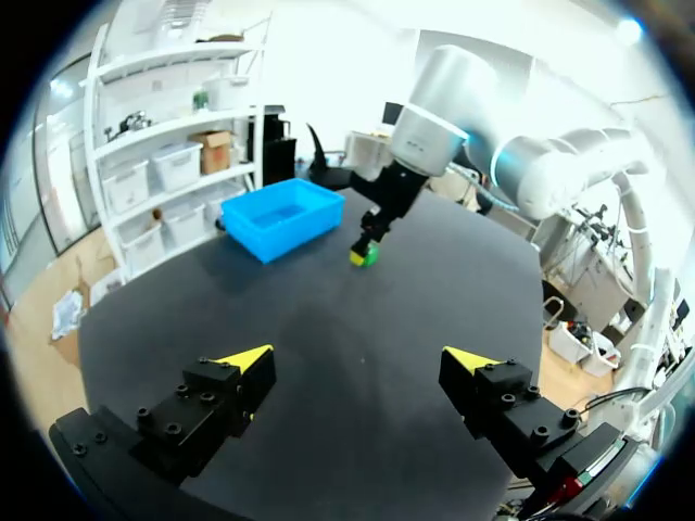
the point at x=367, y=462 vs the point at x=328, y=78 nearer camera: point at x=367, y=462
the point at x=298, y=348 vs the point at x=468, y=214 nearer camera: point at x=298, y=348
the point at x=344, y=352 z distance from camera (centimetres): 28.7
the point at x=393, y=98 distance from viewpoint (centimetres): 278.2
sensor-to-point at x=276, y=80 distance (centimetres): 152.0
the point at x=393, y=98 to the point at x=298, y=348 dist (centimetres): 370.8
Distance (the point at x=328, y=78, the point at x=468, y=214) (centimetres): 234.4
